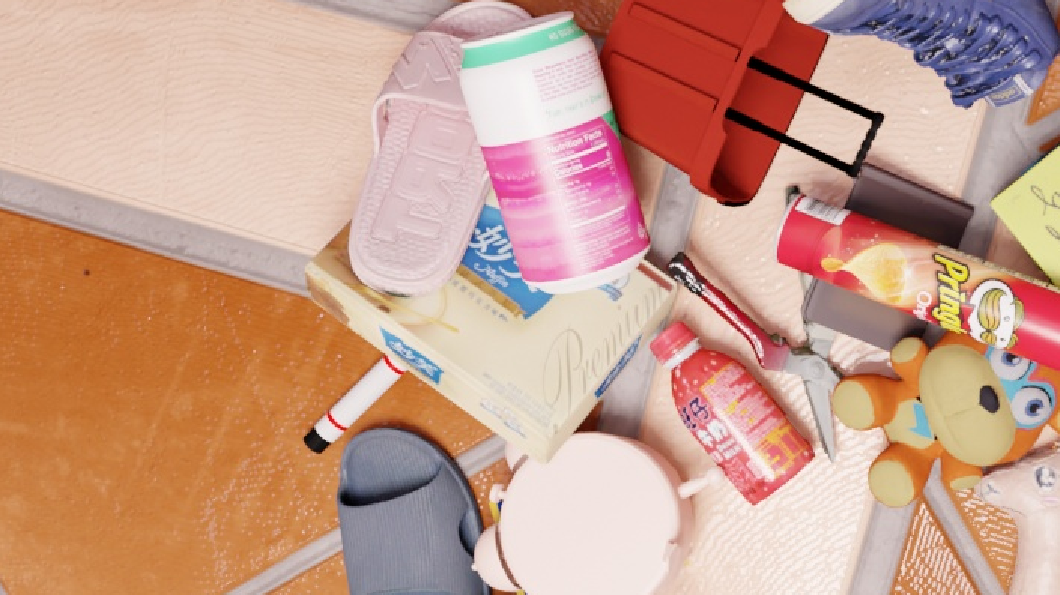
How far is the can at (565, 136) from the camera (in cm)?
88.7
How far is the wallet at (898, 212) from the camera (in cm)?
96.2
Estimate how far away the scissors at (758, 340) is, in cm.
97.6
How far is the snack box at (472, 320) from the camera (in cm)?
96.2
